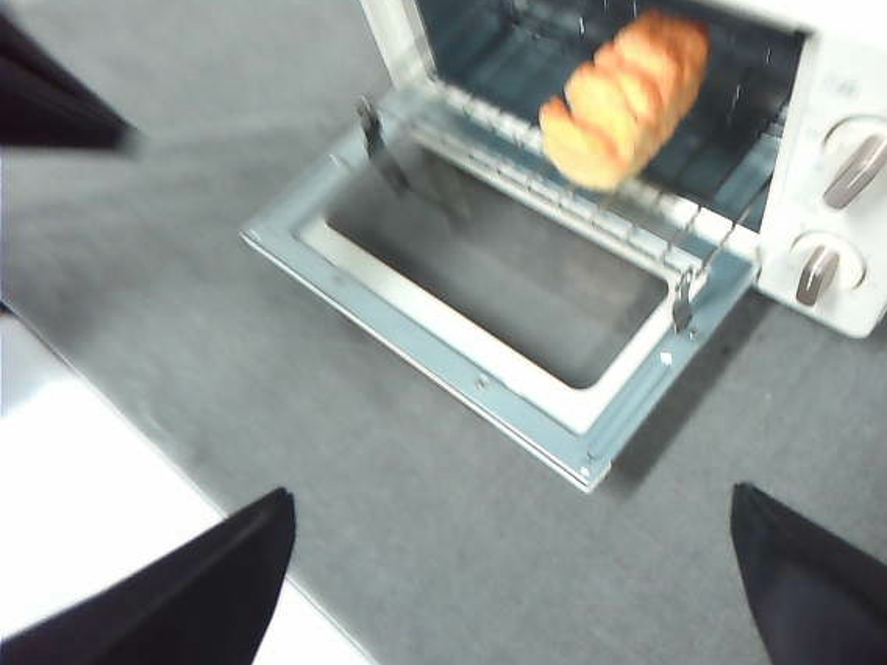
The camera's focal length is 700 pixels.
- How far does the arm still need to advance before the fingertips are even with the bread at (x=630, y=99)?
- 11.3 inches
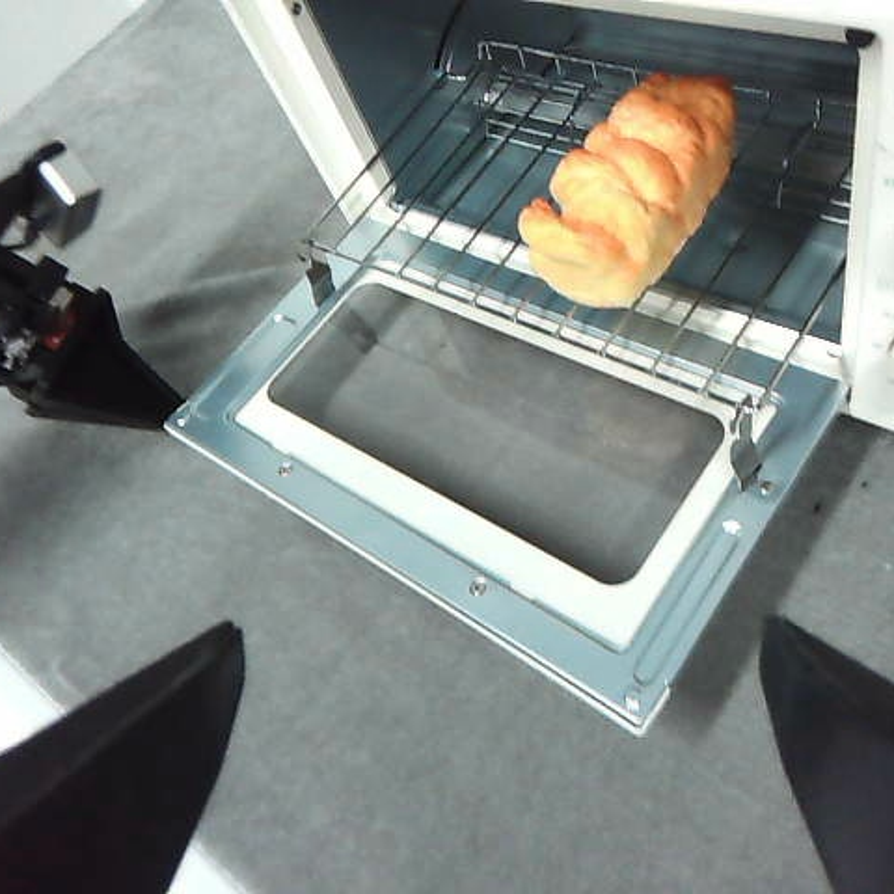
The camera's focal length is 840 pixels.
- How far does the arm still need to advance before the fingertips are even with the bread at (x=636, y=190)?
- 9.2 inches
